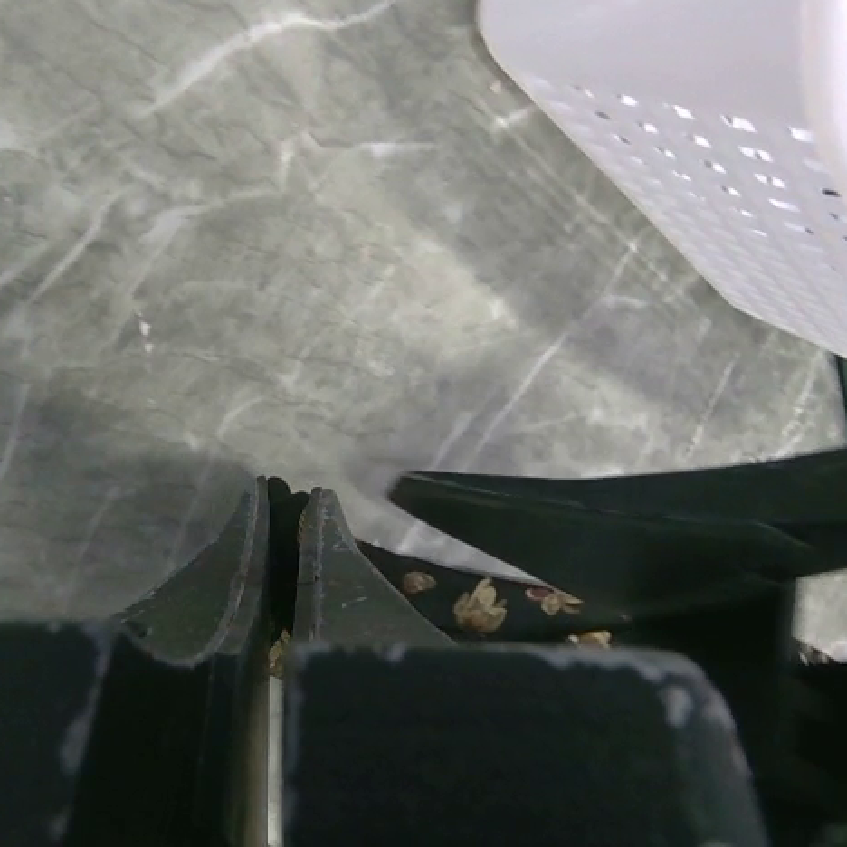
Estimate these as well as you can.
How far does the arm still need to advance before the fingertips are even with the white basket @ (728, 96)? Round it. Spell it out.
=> Five centimetres
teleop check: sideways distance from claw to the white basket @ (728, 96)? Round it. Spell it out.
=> Right eight centimetres
